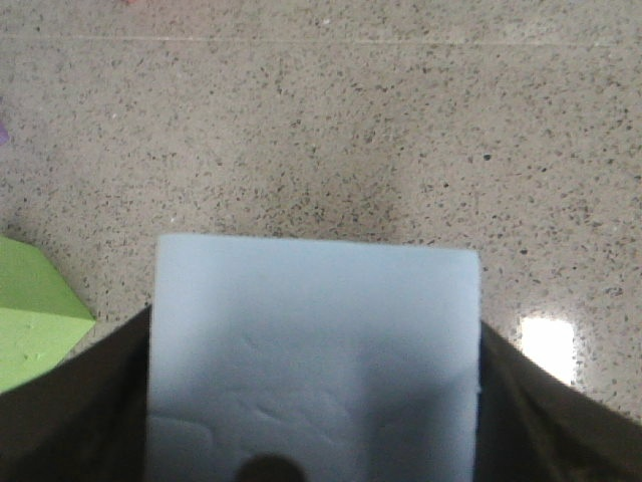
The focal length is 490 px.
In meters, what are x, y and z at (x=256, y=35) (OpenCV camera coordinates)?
(-0.037, -0.105, 0.283)

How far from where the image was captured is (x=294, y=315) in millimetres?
86

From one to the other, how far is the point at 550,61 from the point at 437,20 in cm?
6.0

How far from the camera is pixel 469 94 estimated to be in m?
0.244

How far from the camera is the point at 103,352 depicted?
0.082m

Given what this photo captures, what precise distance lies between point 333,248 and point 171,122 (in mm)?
217

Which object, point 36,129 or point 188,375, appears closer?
point 188,375

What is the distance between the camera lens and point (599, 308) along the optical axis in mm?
204

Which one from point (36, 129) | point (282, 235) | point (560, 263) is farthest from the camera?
point (36, 129)

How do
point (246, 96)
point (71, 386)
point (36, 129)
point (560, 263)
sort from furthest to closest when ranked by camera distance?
point (36, 129)
point (246, 96)
point (560, 263)
point (71, 386)

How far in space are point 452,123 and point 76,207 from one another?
0.207 meters

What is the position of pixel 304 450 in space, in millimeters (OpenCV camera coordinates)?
(-3, 39, 84)

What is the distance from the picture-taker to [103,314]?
0.827 ft

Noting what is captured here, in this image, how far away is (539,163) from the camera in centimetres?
22.7

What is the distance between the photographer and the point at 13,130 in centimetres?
30.1

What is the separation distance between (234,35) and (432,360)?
9.80 inches

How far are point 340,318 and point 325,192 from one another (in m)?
0.162

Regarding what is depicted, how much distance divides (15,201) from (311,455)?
27.1 cm

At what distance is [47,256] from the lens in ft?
0.884

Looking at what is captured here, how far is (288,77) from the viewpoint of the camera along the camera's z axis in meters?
0.270

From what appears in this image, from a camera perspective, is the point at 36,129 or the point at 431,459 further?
the point at 36,129

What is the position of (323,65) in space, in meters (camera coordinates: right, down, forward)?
(0.001, -0.083, 0.267)
